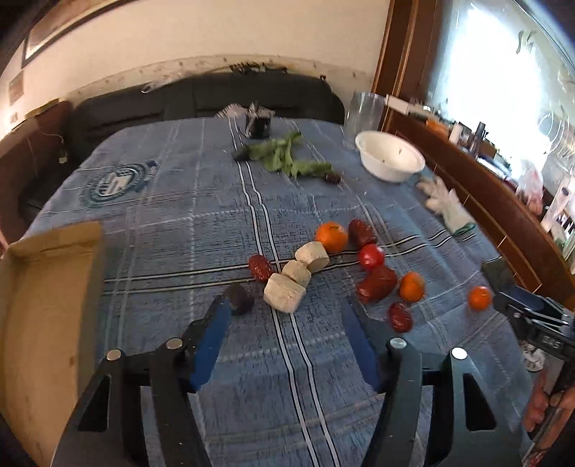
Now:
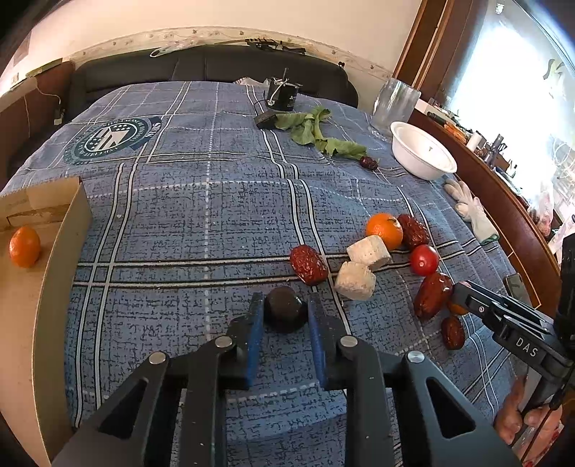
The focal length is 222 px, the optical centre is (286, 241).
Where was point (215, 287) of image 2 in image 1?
[197, 288]
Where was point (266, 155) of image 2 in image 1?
[239, 186]
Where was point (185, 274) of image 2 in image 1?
[179, 281]
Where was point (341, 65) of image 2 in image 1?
[323, 77]
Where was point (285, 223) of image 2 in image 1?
[249, 240]
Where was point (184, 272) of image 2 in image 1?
[178, 280]
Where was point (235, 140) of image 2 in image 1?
[215, 176]
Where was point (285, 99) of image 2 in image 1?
[260, 129]
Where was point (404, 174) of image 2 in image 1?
[370, 181]
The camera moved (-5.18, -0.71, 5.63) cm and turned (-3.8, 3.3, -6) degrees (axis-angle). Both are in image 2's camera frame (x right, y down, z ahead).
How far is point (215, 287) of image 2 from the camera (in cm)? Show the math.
Match in image 1: (197, 288)
Lens distortion: too large to triangulate
Depth by eye ≈ 13.0 cm
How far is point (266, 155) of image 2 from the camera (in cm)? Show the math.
Match in image 1: (239, 186)
Lens distortion: small
With the camera's turn undone = (239, 186) rotated by (3.8, -3.3, 6) degrees = (231, 164)
Disparity in x = 231 - 266 = -35 px
Pixels from centre = 231 - 286 = -55 px
Depth = (focal length * move right - pixels from centre * move ahead) / disparity = (222 * (-5.18) - (-55) * 5.63) / (-35) = (-1149.96 - (-309.65)) / (-35) = -840.31 / (-35) = 24.0 cm
